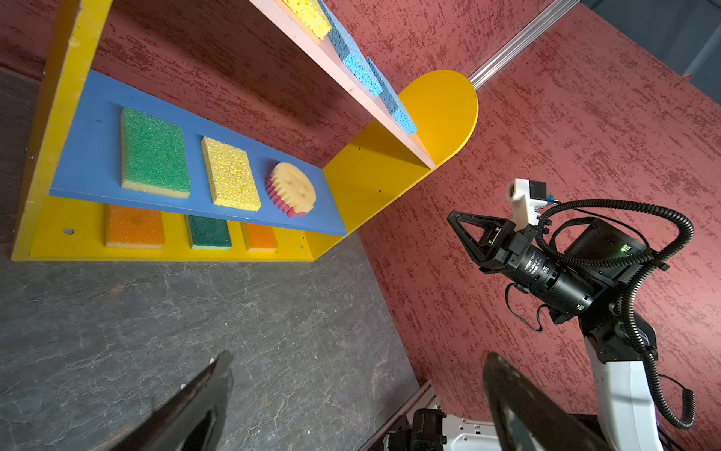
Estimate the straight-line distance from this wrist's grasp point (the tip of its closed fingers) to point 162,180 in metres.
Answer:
0.351

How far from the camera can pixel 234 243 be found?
53.5 centimetres

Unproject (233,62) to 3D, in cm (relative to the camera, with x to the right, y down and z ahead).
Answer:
(-26.0, -31.7, 53.2)

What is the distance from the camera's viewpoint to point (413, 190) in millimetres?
957

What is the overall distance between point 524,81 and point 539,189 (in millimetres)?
597

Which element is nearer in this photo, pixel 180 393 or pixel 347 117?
pixel 180 393

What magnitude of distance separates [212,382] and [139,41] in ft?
2.004

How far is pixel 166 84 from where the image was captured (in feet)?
1.697

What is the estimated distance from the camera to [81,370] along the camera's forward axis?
30.1cm

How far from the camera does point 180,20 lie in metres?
0.445

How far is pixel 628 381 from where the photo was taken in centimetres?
33.8

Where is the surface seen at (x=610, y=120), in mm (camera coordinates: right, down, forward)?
(661, -254, 661)

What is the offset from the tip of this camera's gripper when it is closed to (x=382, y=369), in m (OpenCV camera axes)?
(0.068, 0.326, 0.609)

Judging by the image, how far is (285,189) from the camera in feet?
1.563

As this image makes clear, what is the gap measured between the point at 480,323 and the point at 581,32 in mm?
836

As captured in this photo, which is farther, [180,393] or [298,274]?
[298,274]

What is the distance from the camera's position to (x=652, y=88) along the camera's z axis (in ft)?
2.044

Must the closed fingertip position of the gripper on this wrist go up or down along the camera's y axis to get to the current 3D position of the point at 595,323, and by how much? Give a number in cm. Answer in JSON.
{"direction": "down", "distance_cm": 6.9}

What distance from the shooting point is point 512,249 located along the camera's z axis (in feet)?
1.095

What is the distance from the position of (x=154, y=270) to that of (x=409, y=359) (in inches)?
31.51

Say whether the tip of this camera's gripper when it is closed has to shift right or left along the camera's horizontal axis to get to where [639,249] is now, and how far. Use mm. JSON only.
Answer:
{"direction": "right", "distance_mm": 333}

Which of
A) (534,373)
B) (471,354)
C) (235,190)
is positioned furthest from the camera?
(471,354)

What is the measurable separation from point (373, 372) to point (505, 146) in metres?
0.740

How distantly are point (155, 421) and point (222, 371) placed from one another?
0.023m

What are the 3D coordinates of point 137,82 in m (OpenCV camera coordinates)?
(-0.432, -0.260, 0.496)

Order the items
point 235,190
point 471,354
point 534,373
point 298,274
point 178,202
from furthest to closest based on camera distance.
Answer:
point 471,354 → point 534,373 → point 298,274 → point 235,190 → point 178,202

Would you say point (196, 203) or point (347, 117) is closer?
point (196, 203)
